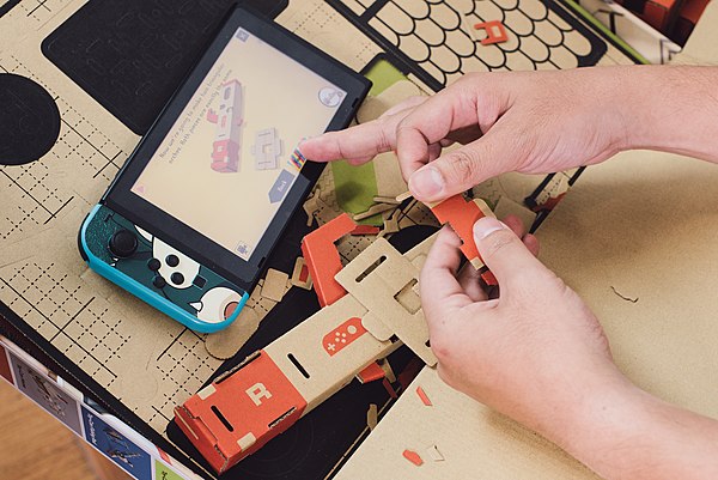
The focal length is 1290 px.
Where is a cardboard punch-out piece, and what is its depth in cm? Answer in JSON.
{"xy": [326, 257], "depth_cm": 76.7}
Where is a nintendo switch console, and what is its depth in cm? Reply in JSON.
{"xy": [220, 174], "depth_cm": 77.3}
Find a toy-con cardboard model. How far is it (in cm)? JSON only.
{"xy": [323, 341], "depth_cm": 74.2}
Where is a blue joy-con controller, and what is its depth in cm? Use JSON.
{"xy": [158, 272], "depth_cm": 74.6}
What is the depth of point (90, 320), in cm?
74.4
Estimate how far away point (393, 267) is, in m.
0.76
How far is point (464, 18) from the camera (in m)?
0.88
